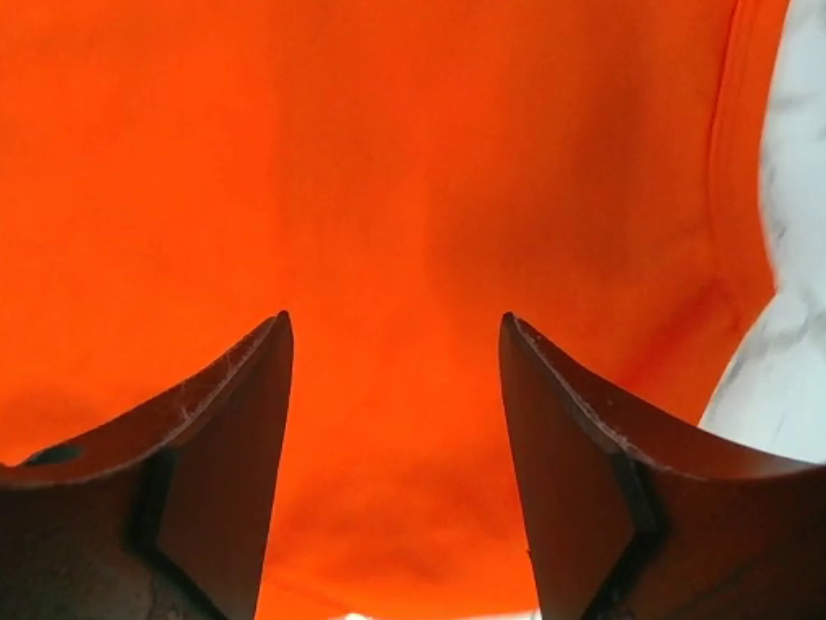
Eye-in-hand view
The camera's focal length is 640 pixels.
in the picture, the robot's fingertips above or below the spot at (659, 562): above
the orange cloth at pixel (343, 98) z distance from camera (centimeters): 20
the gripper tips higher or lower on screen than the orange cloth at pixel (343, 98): lower
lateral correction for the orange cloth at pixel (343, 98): left
